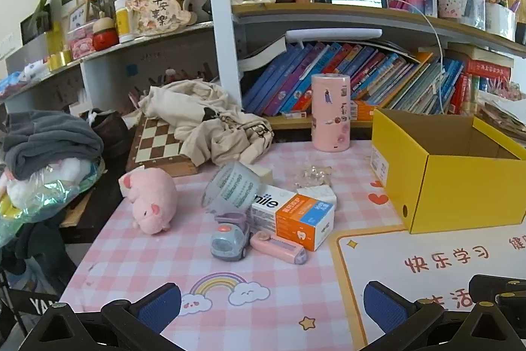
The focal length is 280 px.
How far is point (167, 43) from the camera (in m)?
0.745
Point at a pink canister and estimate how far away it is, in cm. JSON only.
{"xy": [330, 110], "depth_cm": 53.5}
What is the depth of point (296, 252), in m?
0.324
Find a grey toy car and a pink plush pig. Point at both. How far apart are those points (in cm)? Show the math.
Grey toy car: at (230, 241), depth ~ 32.3 cm
Pink plush pig: at (152, 200), depth ~ 37.2 cm
Offset in the image plane ~ 13.3 cm
Depth offset = 37.2 - 32.3 = 4.9 cm
Straight-line distance = sqrt(offset in the image plane**2 + depth offset**2) = sqrt(13.3**2 + 4.9**2) = 14.2 cm
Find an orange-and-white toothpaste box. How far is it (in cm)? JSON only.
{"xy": [294, 217], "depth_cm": 33.8}
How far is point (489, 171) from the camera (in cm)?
29.1
